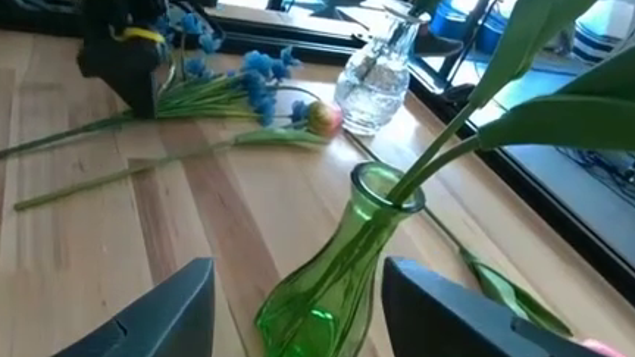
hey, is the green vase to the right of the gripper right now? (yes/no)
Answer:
yes
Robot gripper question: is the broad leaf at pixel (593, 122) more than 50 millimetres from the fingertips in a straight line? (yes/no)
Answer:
yes
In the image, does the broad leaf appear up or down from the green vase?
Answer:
up
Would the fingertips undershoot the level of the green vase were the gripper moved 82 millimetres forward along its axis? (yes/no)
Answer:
yes
